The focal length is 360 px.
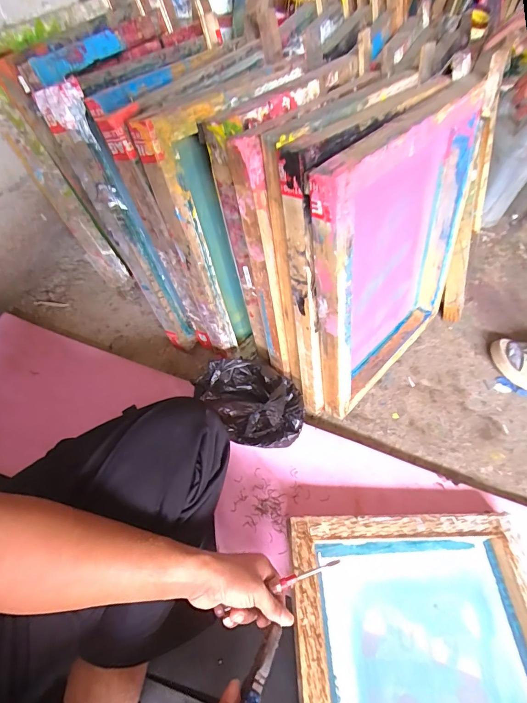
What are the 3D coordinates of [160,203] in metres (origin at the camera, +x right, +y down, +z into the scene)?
(-0.142, -0.206, 0.504)

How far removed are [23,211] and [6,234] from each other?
0.186ft

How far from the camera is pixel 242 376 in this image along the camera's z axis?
2.307ft

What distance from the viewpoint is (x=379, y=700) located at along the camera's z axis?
480 mm

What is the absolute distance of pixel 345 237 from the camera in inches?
17.00

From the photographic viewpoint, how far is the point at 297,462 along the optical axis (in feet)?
2.131

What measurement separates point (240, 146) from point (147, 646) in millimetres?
640

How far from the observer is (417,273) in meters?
0.741

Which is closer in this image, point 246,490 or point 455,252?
point 246,490

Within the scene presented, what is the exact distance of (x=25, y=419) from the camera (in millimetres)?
670

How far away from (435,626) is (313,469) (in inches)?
10.80

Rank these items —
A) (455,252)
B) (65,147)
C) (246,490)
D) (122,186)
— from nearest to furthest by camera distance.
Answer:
(65,147), (122,186), (246,490), (455,252)

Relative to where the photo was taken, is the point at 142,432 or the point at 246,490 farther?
the point at 246,490

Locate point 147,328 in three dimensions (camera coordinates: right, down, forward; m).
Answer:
(-0.252, -0.050, 0.787)

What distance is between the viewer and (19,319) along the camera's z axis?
28.90 inches

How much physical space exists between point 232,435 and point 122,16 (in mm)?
756

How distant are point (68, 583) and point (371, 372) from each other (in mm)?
589

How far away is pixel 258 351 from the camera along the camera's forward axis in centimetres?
72.6

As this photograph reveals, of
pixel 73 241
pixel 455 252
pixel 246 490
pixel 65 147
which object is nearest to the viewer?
pixel 65 147

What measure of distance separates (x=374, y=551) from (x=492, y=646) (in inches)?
7.51

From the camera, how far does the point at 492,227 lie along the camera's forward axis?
1.080 m

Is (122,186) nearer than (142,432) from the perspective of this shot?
No

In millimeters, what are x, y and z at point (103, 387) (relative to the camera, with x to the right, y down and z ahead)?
(-313, 71, 711)
